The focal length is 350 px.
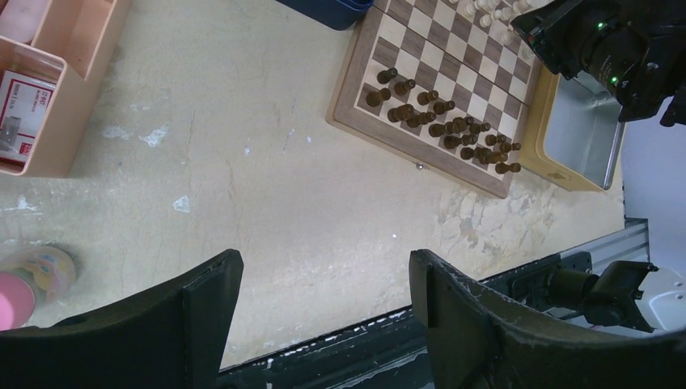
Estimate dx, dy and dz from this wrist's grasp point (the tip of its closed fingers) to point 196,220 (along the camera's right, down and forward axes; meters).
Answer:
(-0.147, -0.002, 0.205)

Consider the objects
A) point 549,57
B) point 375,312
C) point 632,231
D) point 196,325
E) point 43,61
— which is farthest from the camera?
point 632,231

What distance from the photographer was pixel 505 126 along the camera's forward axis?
49.6cm

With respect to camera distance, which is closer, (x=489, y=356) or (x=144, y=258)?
(x=489, y=356)

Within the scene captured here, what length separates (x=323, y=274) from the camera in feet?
1.357

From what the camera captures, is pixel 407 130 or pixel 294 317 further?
pixel 407 130

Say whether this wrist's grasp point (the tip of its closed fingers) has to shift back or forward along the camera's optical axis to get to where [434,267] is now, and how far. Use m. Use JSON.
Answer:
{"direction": "back", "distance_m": 0.026}

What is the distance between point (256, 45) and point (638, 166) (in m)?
0.757

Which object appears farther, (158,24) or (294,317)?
(294,317)

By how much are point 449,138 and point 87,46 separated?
391mm

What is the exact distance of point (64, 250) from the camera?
30.8 cm

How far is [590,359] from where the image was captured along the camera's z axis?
0.046m

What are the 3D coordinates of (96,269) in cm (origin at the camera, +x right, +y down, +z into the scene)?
(-23.3, 6.6, 31.8)

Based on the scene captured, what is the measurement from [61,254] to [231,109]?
198 mm

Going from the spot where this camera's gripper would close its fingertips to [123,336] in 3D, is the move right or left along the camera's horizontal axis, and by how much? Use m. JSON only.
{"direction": "left", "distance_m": 0.037}

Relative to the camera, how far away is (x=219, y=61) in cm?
35.7

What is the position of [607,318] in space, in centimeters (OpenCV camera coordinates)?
(35.0, 16.3, 46.3)

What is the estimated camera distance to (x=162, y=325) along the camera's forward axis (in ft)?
0.272

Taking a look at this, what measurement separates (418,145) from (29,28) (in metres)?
0.374

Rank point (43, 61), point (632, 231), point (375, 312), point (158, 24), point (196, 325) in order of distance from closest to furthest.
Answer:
point (196, 325) < point (43, 61) < point (158, 24) < point (375, 312) < point (632, 231)

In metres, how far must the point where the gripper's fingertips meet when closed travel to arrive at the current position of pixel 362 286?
0.302

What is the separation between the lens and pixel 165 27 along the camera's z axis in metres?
0.335

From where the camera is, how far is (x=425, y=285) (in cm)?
13.0

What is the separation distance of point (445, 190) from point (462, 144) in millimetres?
80

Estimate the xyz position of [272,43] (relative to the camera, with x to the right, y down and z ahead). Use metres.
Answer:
(-0.083, -0.169, 0.379)

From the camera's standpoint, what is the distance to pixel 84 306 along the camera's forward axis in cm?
31.5

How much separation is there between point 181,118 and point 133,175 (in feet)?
0.233
